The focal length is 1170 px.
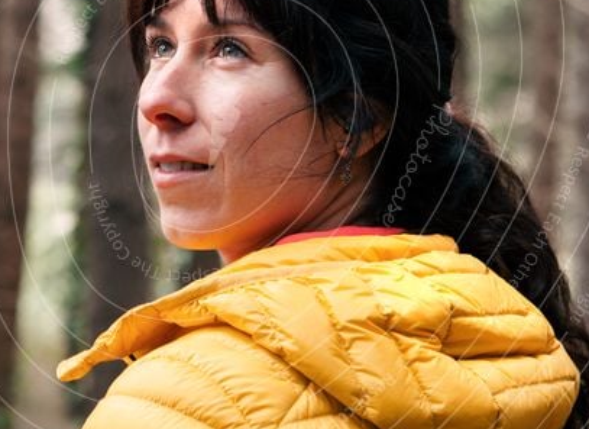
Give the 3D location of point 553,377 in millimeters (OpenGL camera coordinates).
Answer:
(349, -220, -1615)

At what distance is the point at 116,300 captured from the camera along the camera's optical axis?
278 inches

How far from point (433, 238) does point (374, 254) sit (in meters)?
0.13

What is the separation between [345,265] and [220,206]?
27cm

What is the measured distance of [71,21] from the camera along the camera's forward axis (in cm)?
728

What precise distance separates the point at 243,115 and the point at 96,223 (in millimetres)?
5586

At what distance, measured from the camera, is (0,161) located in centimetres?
965

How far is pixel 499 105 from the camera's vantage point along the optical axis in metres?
16.0

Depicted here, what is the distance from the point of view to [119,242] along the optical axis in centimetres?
655

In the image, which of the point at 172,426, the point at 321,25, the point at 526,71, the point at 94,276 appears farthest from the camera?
the point at 526,71

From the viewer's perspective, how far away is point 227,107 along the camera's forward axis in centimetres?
168

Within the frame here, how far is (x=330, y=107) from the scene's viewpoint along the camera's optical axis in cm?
172

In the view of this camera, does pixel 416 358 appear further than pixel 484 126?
No

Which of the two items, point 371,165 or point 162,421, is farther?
point 371,165

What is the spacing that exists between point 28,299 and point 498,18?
24.5 ft

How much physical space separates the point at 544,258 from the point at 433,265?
0.48 meters

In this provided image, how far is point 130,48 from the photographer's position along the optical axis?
81.6 inches

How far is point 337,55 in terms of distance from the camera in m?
1.69

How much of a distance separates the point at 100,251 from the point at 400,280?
5935mm

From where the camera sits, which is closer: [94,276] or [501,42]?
[94,276]

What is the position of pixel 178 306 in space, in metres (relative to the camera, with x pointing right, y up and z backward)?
(-0.15, -0.12, -1.53)

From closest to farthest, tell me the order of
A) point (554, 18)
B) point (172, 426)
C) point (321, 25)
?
1. point (172, 426)
2. point (321, 25)
3. point (554, 18)

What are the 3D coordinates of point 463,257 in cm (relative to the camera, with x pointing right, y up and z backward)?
(24, -6, -165)
